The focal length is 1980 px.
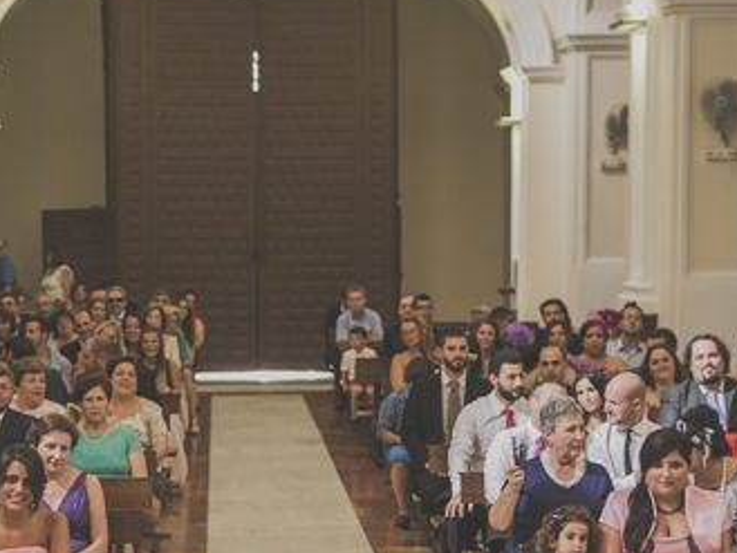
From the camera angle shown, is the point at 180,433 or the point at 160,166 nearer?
the point at 180,433

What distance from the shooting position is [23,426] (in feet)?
26.8

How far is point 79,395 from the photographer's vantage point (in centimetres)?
921

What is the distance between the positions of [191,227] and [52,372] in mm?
9561

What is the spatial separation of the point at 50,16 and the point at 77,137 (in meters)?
1.40

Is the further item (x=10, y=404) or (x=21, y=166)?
(x=21, y=166)

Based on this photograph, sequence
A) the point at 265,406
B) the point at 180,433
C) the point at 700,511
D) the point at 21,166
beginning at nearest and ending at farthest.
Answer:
the point at 700,511
the point at 180,433
the point at 265,406
the point at 21,166

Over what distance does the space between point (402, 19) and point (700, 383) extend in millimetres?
14151

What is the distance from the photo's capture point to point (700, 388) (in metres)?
9.48

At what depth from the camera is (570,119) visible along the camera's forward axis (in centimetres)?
1770

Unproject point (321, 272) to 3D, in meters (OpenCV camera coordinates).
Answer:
(-0.50, -0.04, 21.13)

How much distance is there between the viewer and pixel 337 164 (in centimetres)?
2120

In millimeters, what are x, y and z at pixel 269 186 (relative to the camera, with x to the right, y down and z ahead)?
(-1050, -949, 21146)

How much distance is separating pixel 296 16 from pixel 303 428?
629 centimetres

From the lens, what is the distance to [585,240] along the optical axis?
17.6 metres

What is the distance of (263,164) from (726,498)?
1458 centimetres

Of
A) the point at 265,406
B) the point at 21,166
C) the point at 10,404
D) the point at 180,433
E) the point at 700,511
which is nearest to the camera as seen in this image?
the point at 700,511

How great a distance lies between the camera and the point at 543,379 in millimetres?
9851

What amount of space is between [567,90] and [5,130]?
301 inches

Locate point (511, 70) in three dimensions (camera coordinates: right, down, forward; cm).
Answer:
(135, -194, 1885)

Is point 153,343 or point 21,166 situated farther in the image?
point 21,166

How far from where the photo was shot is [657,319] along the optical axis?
46.3 ft

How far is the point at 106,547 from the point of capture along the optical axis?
273 inches
